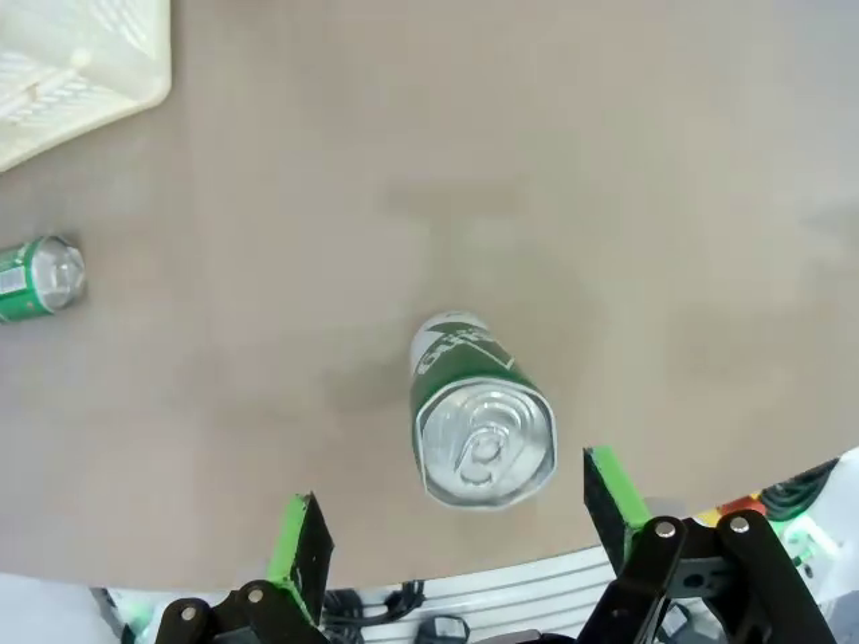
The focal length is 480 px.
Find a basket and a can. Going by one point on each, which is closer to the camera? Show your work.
Basket: pixel (85, 63), depth ~ 21.2 cm
Can: pixel (485, 436), depth ~ 16.2 cm
Compare the depths: 16.2 < 21.2
Closer to the camera: can
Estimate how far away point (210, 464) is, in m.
0.294
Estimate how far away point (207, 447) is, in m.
0.292
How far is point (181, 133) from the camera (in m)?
0.247
